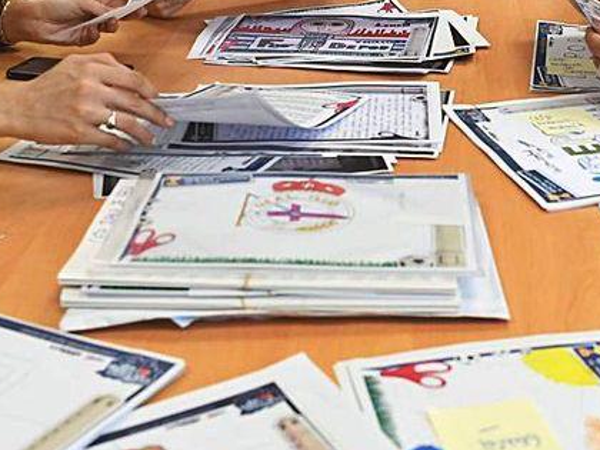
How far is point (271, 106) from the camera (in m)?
1.333
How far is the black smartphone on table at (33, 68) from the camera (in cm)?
168.1
